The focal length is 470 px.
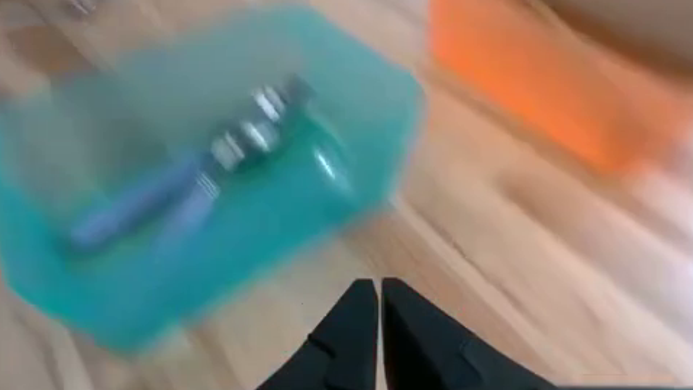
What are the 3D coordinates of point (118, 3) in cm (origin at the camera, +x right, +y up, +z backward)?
(-20.5, 17.1, -42.4)

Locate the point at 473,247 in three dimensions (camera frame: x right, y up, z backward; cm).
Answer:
(6.6, -2.7, -24.5)

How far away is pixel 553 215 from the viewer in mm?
259

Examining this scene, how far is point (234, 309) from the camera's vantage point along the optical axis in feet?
0.720

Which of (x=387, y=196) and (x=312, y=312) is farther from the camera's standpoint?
(x=387, y=196)

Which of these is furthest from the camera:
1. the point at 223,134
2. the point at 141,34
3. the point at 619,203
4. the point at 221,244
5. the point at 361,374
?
the point at 141,34

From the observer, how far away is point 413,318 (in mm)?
80

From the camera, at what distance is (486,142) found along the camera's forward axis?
0.977ft

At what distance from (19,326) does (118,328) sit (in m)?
0.070

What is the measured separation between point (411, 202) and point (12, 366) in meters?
0.209

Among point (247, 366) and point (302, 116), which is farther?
point (302, 116)

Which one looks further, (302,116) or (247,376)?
(302,116)

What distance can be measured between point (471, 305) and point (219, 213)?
14.1 cm

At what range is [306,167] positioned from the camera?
0.281 metres

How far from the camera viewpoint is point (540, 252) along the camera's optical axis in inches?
9.53

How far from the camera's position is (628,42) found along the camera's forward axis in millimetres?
339

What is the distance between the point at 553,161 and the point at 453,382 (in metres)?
0.255

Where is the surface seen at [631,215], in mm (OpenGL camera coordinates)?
(155, -11, -259)

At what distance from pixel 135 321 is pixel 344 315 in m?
0.141

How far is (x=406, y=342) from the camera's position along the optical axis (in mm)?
76

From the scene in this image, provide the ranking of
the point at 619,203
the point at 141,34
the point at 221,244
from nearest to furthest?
1. the point at 221,244
2. the point at 619,203
3. the point at 141,34

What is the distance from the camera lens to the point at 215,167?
27.8 centimetres

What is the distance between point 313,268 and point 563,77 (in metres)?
0.170
